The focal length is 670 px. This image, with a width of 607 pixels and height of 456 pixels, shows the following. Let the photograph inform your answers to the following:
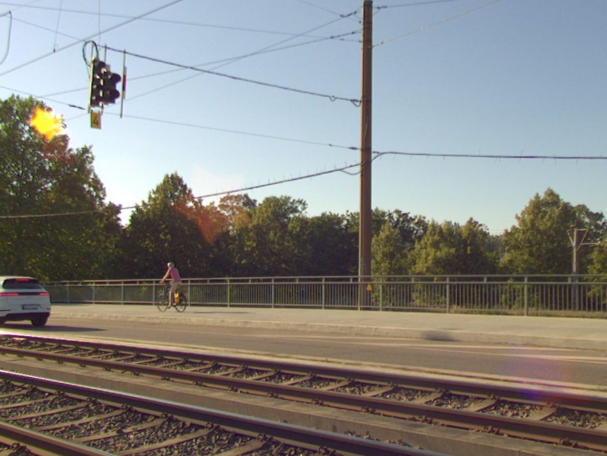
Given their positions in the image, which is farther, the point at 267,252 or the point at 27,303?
the point at 267,252

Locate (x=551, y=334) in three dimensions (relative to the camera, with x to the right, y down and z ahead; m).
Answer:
(5.71, 2.39, 15.45)

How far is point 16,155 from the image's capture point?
148ft

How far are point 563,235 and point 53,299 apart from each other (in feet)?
182

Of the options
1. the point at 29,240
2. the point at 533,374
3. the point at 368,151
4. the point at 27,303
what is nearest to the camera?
the point at 533,374

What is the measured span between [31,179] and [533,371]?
41.1 meters

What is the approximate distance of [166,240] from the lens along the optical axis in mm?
62983

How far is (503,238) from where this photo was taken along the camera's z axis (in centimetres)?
6532

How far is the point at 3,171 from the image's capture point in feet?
151

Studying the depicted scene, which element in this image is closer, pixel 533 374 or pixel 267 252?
pixel 533 374

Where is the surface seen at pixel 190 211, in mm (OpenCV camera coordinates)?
(-11035, -1508, 64757)

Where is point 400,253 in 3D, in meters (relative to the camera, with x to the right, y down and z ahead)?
(7.05, 1.81, 48.65)

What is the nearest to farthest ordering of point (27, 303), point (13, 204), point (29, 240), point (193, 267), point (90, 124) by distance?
point (90, 124)
point (27, 303)
point (13, 204)
point (29, 240)
point (193, 267)

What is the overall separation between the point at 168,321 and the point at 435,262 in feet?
137

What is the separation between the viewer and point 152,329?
2134 cm

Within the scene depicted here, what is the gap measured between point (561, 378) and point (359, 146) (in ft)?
52.2

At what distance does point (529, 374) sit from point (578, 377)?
77cm

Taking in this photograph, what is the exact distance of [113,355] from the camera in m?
12.0

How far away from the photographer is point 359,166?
24.9 m

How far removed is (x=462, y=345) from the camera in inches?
614

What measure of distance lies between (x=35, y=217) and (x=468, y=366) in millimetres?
37617

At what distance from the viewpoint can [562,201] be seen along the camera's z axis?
208ft

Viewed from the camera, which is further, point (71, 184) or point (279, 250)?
point (279, 250)
